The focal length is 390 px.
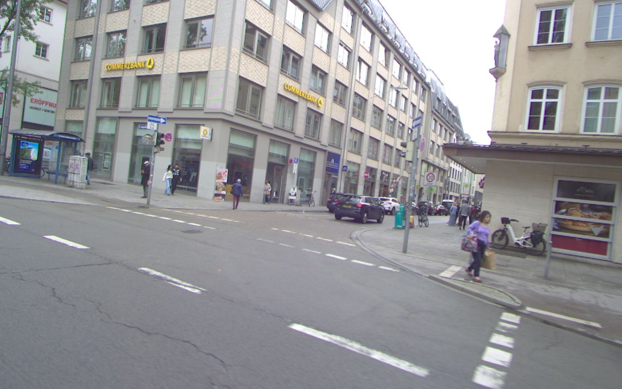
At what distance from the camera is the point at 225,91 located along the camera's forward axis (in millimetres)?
22681

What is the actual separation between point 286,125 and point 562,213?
19.3m

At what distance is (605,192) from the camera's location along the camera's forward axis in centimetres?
1352

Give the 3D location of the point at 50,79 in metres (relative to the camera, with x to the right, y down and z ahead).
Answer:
(-26.21, -11.19, 39.00)

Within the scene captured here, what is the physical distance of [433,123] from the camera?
61628 mm

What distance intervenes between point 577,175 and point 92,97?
31.2 metres

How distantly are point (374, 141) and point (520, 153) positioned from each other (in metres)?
30.2

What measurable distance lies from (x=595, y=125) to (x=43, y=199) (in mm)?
20045

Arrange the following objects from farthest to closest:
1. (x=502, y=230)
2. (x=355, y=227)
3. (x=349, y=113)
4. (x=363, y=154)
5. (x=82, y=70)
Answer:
(x=363, y=154) → (x=349, y=113) → (x=82, y=70) → (x=355, y=227) → (x=502, y=230)

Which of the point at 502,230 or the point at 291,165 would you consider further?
the point at 291,165

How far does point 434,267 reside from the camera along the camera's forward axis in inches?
382

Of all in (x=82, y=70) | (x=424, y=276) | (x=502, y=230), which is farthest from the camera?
(x=82, y=70)

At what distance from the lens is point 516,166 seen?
14908mm

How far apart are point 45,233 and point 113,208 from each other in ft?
21.1

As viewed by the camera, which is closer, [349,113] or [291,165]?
[291,165]

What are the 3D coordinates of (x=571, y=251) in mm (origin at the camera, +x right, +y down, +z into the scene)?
(9350, 1980, 14122)

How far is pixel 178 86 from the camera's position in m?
24.9

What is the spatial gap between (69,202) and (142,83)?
51.7 feet

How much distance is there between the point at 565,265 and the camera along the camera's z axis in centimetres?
1254

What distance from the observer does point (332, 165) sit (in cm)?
3520

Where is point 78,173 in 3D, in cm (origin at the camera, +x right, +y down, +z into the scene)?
(-1167, -101, 1951)

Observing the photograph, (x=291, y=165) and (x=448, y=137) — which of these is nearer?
(x=291, y=165)

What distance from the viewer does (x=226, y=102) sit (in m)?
22.9
